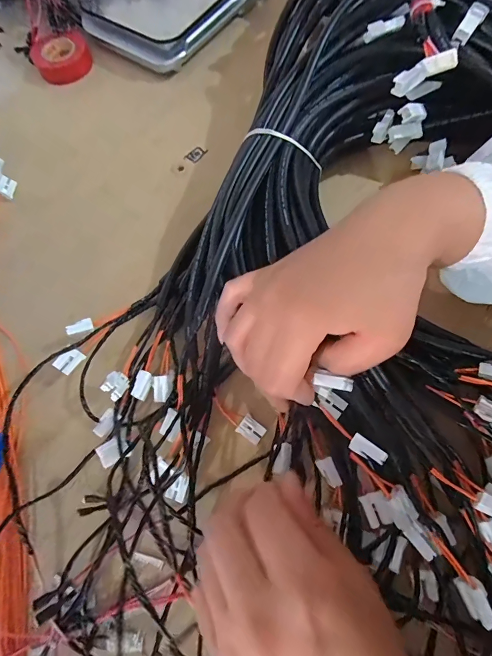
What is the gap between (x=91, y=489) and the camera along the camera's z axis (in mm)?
258

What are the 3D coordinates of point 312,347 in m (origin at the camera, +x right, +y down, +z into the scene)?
(0.033, 0.010, 0.173)

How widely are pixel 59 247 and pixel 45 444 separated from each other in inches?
6.79

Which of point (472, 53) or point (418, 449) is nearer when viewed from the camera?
point (418, 449)

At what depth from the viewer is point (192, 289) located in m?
0.244

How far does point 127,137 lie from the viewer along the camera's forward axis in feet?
1.150

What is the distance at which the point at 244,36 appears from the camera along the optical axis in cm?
39.0

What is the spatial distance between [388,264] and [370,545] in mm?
165

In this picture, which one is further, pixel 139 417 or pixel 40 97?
pixel 40 97

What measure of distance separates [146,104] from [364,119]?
229mm

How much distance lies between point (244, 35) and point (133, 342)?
14.61 inches

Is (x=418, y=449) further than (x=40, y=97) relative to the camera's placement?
No

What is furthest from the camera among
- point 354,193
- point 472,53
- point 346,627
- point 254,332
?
point 354,193

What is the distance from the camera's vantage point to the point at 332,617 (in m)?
0.131

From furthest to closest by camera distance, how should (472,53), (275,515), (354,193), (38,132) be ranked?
(38,132) > (354,193) > (472,53) > (275,515)

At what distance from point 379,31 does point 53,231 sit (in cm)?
31.7

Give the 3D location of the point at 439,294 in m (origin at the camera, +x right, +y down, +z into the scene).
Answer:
(0.155, -0.027, 0.276)

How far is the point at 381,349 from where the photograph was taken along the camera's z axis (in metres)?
0.172

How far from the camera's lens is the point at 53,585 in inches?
8.50

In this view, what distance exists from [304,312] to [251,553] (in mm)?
112

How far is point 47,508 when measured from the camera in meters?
0.237

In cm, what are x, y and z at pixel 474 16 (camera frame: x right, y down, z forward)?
(16.0, -21.8, 24.1)

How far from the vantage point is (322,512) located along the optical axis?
0.216 meters
